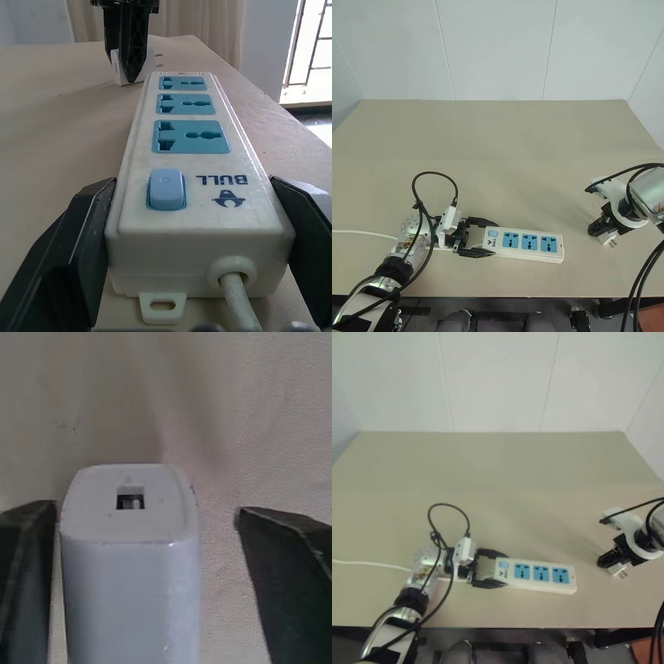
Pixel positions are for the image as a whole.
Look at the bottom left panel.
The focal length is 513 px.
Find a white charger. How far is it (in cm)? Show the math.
Pixel: (131, 598)
Edge pixels: (64, 613), (200, 610)
Apparent span = sqrt((200 - 64)**2 + (613 - 610)**2) = 136 px
Real span ~ 2.3 cm
Depth = focal length * real span / apparent span = 513 * 2.3 / 136 = 8.7 cm
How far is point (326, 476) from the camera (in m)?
0.112
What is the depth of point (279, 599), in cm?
8.6
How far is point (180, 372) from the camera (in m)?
0.105
